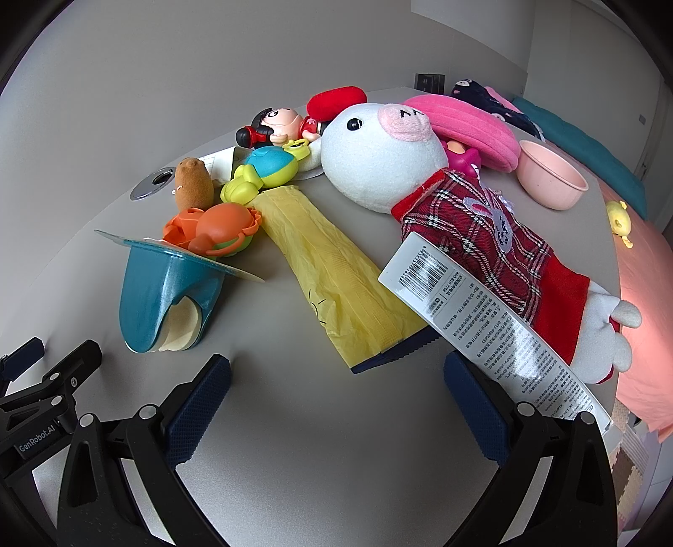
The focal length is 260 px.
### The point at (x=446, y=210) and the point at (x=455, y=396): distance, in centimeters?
9.1cm

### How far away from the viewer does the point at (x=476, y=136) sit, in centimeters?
15.5cm

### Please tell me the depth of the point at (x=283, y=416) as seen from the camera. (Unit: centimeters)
9.9cm

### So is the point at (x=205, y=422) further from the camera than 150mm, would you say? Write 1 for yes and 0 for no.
0

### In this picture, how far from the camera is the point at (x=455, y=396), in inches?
3.7in

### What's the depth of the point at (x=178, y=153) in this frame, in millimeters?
253mm

